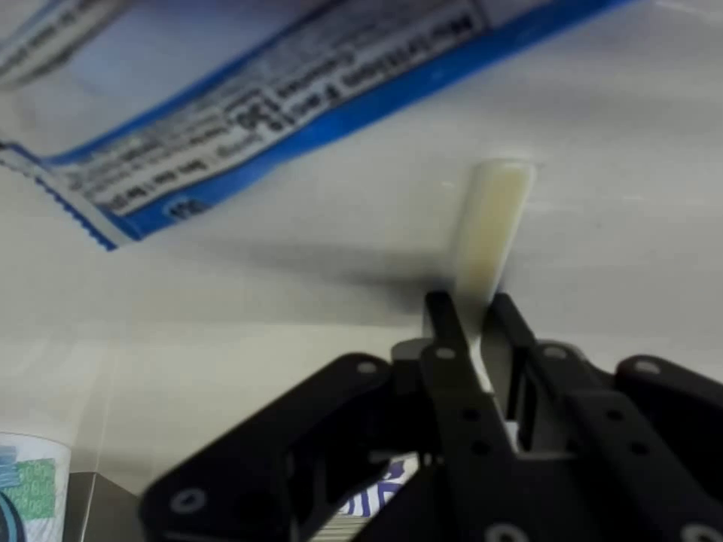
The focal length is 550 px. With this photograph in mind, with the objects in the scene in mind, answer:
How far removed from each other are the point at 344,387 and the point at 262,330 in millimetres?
76

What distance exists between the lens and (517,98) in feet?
0.339

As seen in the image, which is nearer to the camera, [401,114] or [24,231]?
[401,114]

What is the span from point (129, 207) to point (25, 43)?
39 mm

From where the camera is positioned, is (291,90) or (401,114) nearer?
(291,90)

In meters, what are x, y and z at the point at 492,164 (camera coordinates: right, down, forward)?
(0.028, -0.023, 0.118)

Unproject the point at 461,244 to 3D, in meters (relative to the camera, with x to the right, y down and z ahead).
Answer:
(0.026, -0.007, 0.143)

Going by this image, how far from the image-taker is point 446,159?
11.7 cm

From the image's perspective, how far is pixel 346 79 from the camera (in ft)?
0.265

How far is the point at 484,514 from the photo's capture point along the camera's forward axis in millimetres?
72

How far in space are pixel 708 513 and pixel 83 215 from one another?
0.121 m

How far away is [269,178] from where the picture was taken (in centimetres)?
11.9

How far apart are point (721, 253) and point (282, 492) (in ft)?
0.458

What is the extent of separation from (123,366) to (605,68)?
181 mm

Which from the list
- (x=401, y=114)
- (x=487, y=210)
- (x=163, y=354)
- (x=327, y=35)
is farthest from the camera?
(x=163, y=354)

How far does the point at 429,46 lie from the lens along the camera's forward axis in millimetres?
77

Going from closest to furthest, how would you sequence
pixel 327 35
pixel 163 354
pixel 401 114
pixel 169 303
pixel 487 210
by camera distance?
pixel 327 35
pixel 401 114
pixel 487 210
pixel 169 303
pixel 163 354

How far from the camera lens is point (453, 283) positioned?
0.530 feet

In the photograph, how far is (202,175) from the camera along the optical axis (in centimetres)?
9.6

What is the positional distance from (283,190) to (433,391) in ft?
0.177

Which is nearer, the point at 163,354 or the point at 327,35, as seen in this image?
the point at 327,35

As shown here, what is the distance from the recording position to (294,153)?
95 mm

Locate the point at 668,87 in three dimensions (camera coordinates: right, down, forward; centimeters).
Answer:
(5.7, -3.4, 10.3)
